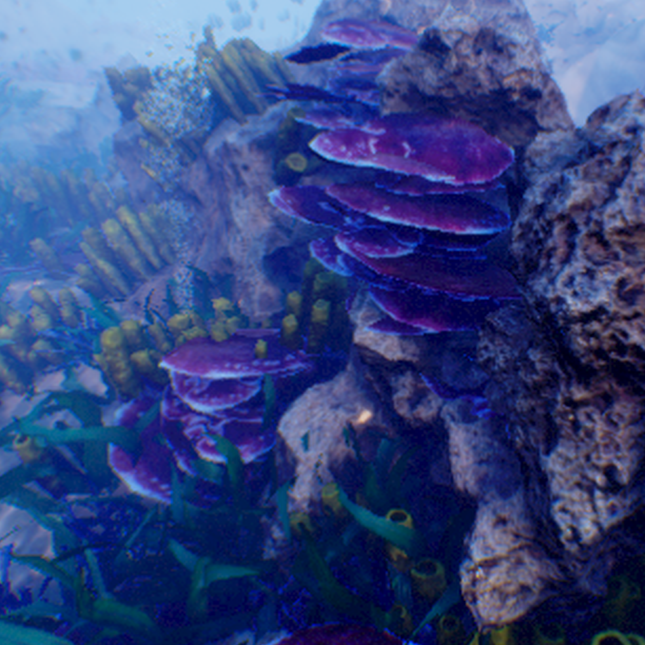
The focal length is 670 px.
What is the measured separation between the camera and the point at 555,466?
249cm

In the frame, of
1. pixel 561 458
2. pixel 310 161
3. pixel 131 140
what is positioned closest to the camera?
pixel 561 458

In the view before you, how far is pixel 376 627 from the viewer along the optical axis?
2922 mm

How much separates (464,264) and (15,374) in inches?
172

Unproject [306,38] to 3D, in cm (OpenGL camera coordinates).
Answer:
(-14, 319, -761)

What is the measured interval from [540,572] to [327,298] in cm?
234

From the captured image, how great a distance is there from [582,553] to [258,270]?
12.2 ft

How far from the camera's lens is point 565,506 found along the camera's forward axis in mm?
2443

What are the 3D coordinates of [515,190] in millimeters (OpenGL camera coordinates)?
(944, 645, -3148)

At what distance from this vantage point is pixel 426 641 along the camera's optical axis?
10.8 feet

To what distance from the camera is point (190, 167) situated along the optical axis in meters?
6.71

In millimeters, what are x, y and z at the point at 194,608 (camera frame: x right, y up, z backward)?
(-592, -1414, -3630)

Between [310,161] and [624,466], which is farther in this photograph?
[310,161]

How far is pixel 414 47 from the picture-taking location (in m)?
3.71

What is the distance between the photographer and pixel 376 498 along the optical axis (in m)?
3.50

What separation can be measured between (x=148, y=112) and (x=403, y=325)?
13.8 feet

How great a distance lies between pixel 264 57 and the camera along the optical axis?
680 centimetres

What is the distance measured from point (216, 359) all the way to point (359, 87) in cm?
209

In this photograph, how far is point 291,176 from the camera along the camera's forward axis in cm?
508

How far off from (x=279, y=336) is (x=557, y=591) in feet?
8.76

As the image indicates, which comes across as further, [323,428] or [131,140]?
[131,140]

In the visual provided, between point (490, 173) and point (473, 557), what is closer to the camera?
point (473, 557)

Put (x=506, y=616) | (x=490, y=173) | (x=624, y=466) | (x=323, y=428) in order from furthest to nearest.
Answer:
(x=323, y=428)
(x=490, y=173)
(x=506, y=616)
(x=624, y=466)
